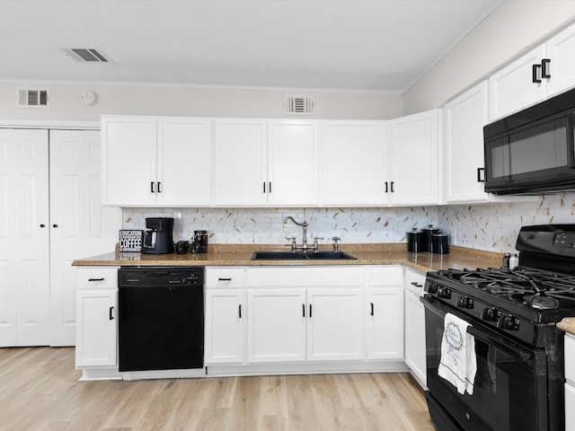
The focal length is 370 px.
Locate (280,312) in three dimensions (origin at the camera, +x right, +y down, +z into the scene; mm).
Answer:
(-52, 746, 2797)

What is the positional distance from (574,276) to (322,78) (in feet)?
7.88

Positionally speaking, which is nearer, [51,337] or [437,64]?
[437,64]

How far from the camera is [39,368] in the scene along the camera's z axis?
295 centimetres

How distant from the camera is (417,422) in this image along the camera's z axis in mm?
2191

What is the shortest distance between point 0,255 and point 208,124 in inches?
92.7

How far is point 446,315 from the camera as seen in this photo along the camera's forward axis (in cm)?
179

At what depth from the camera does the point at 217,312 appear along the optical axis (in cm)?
277

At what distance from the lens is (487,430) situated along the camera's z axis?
1.56 meters

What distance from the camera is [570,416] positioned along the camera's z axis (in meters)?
1.23

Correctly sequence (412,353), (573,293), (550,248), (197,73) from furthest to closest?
1. (197,73)
2. (412,353)
3. (550,248)
4. (573,293)

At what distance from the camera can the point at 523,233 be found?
215cm

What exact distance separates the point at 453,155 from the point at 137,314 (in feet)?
8.43

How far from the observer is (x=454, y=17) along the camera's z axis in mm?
2305

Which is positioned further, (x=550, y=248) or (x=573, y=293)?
(x=550, y=248)

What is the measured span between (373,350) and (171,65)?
111 inches

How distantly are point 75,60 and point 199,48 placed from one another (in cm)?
108

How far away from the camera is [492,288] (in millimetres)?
1595

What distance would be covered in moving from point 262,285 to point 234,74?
6.01 ft

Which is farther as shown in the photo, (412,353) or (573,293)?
(412,353)

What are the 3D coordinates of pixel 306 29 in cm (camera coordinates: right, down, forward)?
(13, -124, 244)

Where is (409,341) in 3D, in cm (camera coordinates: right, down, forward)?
(90, 94, 271)

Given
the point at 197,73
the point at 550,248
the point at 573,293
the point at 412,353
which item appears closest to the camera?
the point at 573,293
